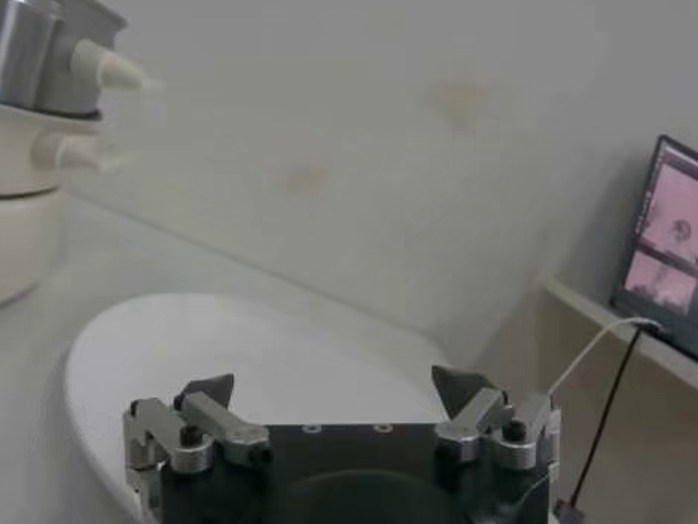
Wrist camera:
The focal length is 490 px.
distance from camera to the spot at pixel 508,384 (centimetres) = 82
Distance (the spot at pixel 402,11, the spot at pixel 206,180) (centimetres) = 34
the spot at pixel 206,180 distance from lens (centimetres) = 65
